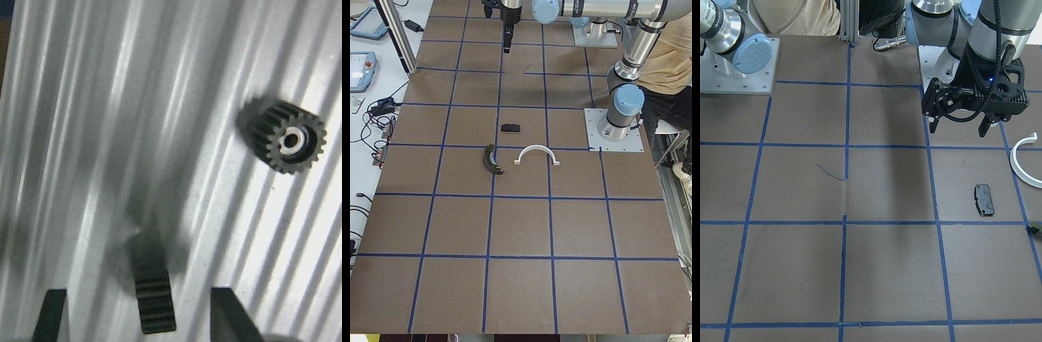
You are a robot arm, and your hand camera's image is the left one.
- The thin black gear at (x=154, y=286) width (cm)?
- Something like 1.1 cm.
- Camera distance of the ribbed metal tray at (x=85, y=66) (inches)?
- Around 5.6 in.
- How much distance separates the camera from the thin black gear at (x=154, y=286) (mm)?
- 153 mm, roughly.
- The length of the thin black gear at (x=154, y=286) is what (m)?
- 0.018 m end to end.
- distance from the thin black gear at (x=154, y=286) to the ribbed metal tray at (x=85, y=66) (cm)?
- Close to 7.8 cm.
